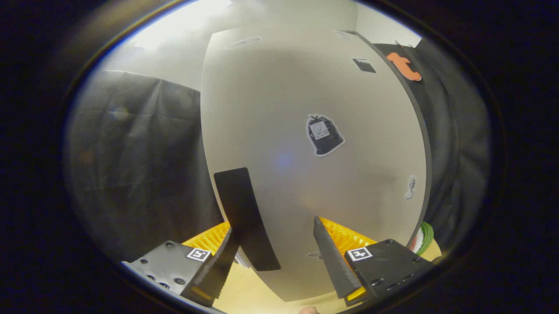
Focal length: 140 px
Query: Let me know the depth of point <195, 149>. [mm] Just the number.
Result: 761
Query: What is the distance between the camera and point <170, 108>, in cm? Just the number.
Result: 55.7
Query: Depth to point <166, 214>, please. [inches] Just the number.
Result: 19.2
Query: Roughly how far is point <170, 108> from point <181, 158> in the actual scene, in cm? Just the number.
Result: 34.6
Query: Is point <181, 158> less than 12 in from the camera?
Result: No.
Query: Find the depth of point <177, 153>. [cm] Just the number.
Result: 62.2
